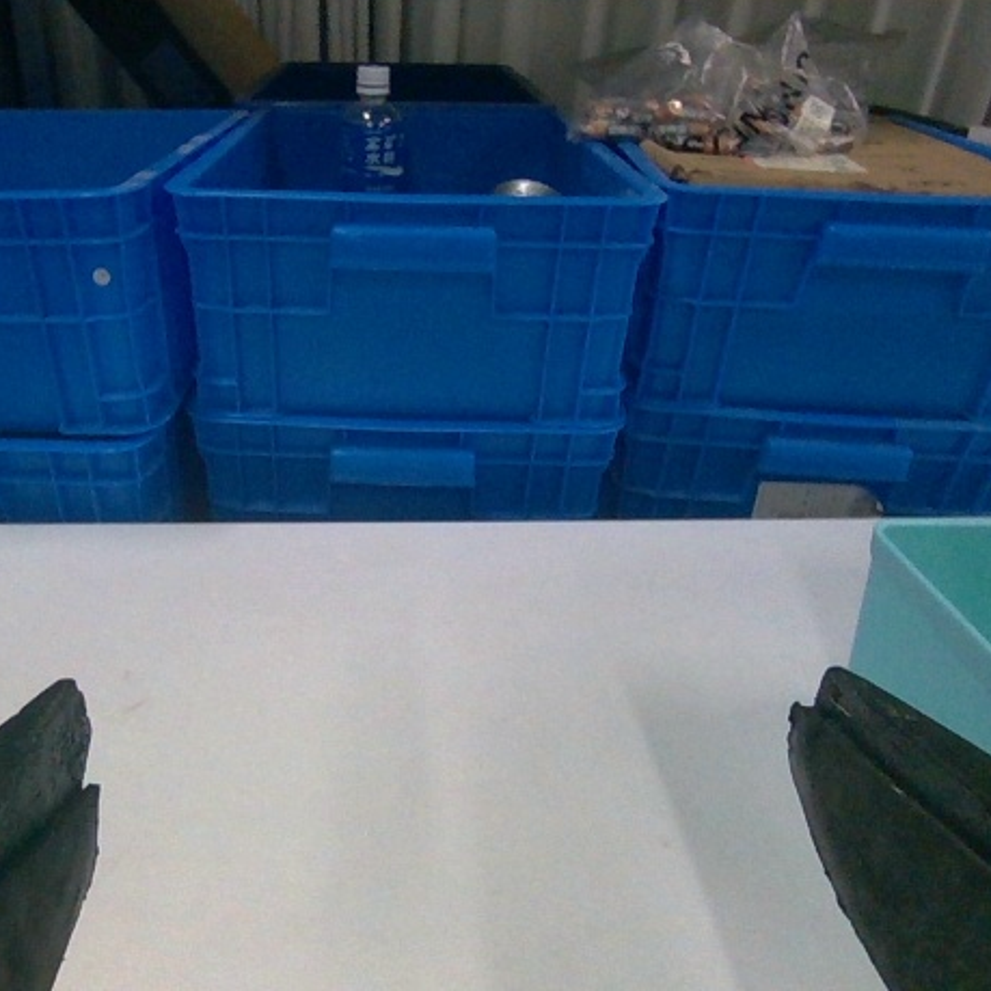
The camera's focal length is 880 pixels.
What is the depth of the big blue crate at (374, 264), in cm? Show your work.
True size ≈ 29.0 cm
Edges: (191, 264), (637, 264)
Apparent size = 637 − 191 = 446 px
Distance from the camera = focal length × true size / apparent size = 880 × 29.0 / 446 = 57.2 cm
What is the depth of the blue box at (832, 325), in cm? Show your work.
True size ≈ 15.7 cm
Edges: (828, 410), (840, 193)
Apparent size = √((840 − 828)² + (410 − 193)²) = 217 px
Distance from the camera = focal length × true size / apparent size = 880 × 15.7 / 217 = 63.7 cm
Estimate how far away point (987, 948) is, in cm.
7.6
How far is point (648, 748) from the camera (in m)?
0.43
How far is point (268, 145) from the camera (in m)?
0.87
